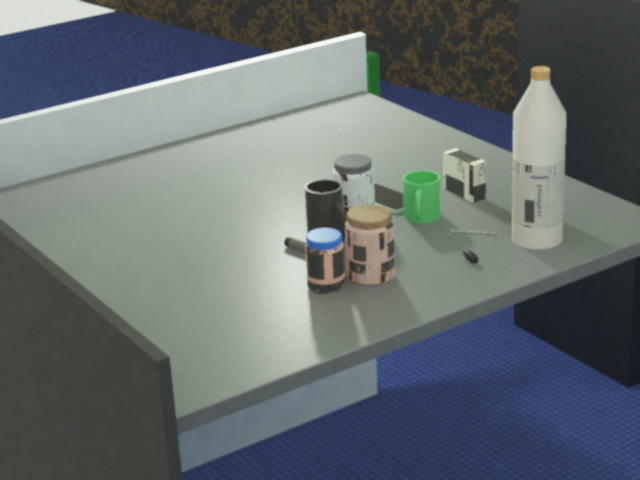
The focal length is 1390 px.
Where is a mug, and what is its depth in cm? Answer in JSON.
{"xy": [421, 196], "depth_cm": 248.9}
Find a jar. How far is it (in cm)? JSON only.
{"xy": [325, 261], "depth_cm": 226.2}
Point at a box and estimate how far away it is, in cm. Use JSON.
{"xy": [464, 175], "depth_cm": 260.4}
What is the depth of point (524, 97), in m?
2.34
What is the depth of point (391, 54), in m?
5.75
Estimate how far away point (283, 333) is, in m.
2.18
